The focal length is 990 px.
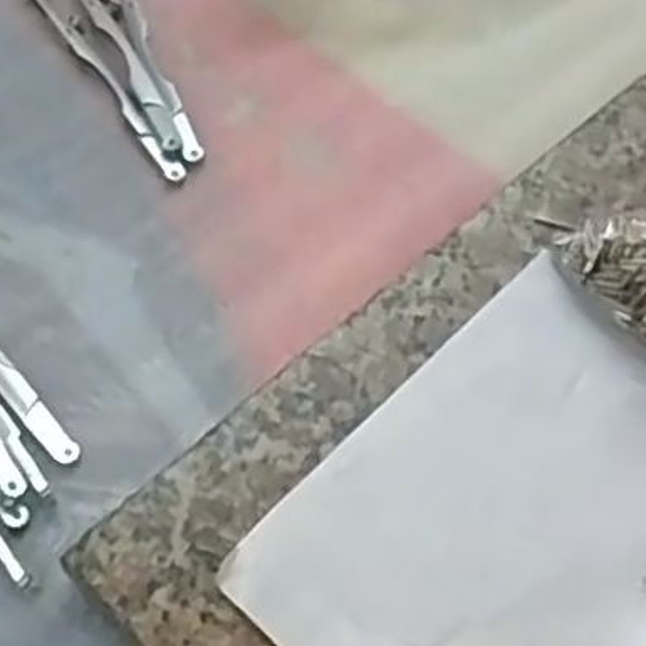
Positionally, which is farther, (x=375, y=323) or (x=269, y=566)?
(x=375, y=323)

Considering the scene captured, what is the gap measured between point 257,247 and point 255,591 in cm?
12.1

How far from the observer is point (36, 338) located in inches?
11.00

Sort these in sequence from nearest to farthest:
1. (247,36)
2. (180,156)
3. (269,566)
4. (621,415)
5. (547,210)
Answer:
(269,566) → (621,415) → (547,210) → (180,156) → (247,36)

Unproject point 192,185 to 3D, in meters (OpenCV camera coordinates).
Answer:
(-0.041, -0.043, 0.311)

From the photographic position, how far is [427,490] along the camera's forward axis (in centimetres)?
22.7

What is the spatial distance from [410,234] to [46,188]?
113 millimetres

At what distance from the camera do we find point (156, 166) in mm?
311

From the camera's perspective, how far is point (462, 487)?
229 millimetres

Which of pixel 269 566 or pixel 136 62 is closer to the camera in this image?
pixel 269 566

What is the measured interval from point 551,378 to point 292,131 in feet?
0.411

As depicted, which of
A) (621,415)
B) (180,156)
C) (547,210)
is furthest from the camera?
(180,156)

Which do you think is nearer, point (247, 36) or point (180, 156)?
point (180, 156)

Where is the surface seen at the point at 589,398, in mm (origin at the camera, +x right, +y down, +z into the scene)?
(66, 19, 247)

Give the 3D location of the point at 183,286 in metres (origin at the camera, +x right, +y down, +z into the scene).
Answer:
(-0.041, -0.011, 0.290)

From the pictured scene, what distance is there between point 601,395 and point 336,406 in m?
0.066

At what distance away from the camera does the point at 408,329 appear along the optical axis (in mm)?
255

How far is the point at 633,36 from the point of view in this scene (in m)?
0.364

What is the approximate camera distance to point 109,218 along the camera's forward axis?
301mm

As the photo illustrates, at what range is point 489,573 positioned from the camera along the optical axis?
8.68 inches

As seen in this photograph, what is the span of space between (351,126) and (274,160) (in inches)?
1.11

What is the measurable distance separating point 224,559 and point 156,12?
210 millimetres

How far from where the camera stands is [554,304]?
0.855ft
